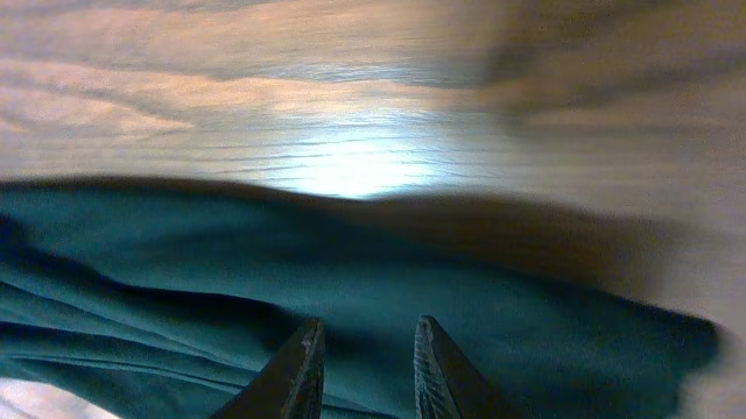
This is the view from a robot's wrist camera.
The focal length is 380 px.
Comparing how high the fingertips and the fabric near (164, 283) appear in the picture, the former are lower.
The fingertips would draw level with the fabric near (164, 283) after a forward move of 3.4 inches.
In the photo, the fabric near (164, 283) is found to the left of the gripper.
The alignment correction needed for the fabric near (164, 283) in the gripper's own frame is 4.1 inches left and 1.7 inches down.
